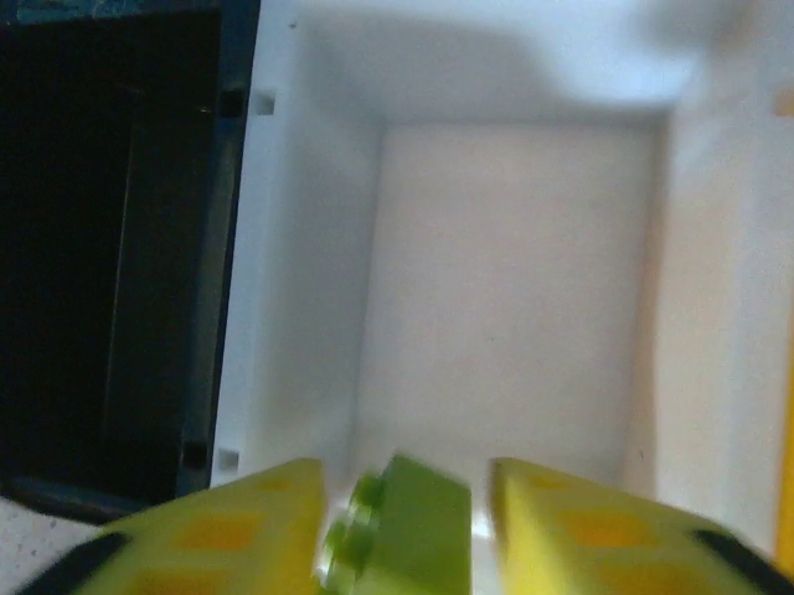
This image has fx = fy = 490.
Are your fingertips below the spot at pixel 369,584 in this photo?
no
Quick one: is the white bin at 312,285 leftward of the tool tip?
yes
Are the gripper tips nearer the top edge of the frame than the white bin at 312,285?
no
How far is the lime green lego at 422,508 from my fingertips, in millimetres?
approx. 6 mm
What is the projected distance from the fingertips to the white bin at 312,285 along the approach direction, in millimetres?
approx. 62 mm
